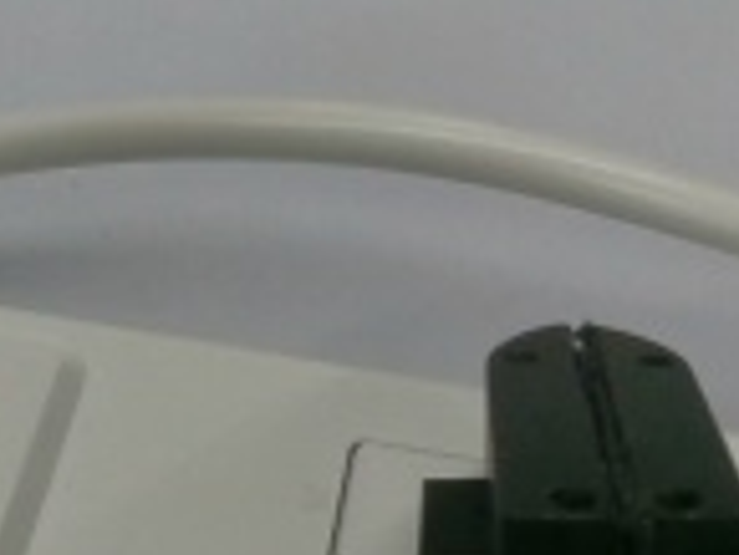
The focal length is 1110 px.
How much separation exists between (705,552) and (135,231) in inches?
4.09

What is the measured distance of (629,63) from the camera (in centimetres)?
18.2

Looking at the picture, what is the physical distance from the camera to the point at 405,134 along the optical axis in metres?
0.125

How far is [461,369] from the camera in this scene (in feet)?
0.490

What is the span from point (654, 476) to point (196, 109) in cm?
7.3

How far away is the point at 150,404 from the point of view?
11.6 centimetres

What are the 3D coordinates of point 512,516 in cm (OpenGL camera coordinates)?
(1.0, -1.7, -7.8)

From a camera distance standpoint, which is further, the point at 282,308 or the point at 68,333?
the point at 282,308

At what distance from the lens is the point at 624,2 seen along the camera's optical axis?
0.190 m

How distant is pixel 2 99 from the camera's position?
17.1cm

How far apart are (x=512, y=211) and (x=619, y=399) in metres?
0.076

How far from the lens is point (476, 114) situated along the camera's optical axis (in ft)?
0.571

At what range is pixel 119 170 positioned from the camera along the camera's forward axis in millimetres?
165

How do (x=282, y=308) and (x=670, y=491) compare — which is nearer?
(x=670, y=491)

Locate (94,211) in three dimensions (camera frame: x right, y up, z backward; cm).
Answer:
(-3.8, 0.9, -16.1)

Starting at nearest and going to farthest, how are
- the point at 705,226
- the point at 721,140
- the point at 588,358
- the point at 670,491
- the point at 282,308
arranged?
the point at 670,491 < the point at 588,358 < the point at 705,226 < the point at 282,308 < the point at 721,140

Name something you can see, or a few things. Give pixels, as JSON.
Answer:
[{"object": "white cord", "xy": [150, 134]}]
